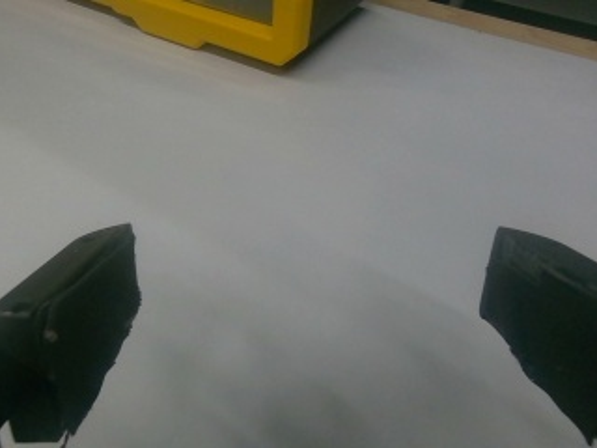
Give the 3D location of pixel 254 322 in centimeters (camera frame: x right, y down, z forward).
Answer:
(-1.6, 3.6, 14.6)

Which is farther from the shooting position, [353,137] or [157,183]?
[353,137]

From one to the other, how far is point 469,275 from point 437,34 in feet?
0.73

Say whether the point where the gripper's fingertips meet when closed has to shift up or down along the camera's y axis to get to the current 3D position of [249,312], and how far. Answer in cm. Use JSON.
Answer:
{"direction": "down", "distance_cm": 2.4}

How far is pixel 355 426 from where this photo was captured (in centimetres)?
12.7

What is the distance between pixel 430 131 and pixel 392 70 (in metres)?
0.07

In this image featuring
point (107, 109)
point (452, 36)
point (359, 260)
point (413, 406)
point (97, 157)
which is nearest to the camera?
point (413, 406)

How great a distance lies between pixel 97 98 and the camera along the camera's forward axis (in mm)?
229

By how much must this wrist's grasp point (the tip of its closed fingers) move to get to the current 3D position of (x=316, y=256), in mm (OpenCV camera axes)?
(7, 5, 56)

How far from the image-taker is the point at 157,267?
0.16 meters

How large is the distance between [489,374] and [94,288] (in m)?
0.13

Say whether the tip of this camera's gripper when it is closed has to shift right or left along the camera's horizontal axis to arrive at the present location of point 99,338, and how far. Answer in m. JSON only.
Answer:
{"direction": "left", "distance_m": 0.038}

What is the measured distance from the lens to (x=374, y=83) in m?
0.26

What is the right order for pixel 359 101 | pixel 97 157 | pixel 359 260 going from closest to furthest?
pixel 359 260 → pixel 97 157 → pixel 359 101

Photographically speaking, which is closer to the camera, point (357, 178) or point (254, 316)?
point (254, 316)

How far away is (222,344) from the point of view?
140 millimetres

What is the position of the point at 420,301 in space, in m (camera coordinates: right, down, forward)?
(0.046, 0.030, 0.159)

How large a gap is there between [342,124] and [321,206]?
0.217 feet

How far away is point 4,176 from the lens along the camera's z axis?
0.597ft

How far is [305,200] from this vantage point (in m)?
0.19

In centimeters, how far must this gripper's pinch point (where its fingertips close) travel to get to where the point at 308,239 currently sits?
6.1

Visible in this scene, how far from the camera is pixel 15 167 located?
18.6 centimetres

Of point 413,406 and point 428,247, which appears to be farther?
point 428,247

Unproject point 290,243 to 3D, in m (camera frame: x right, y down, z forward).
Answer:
(-0.004, 0.008, 0.171)

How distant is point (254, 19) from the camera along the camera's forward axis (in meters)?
0.25

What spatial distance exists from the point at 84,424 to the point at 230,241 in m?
0.08

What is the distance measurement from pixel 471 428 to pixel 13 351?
0.13m
